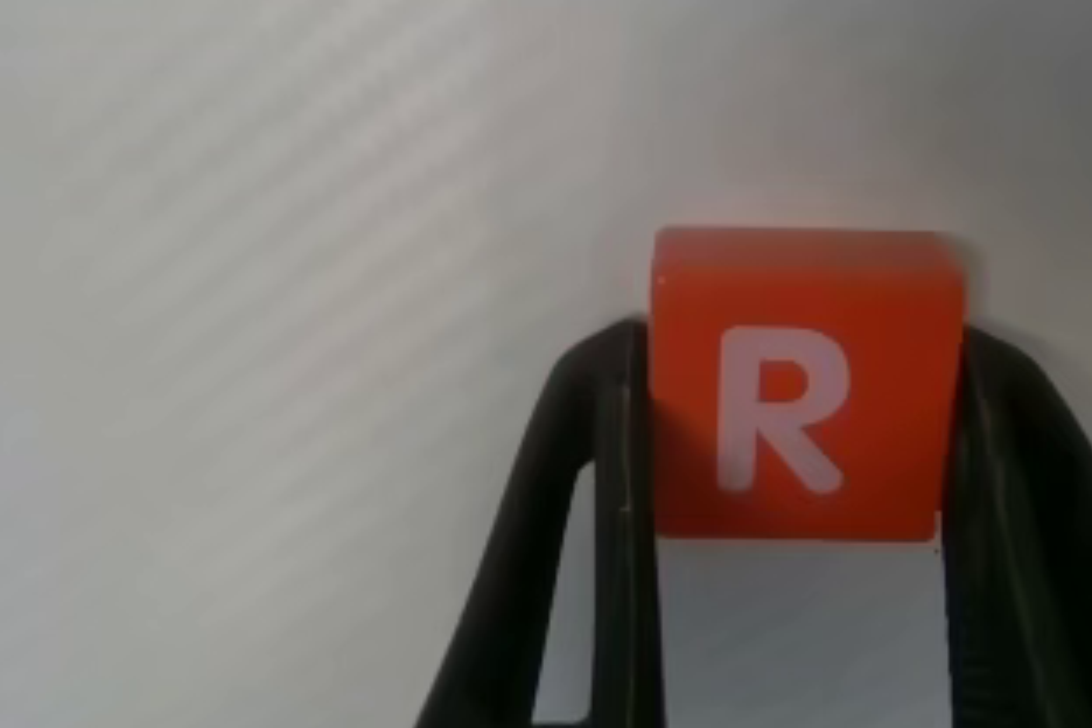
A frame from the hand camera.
Input: Grasp planning: width of the block at (806, 320)? [centimetres]
Output: 3 cm
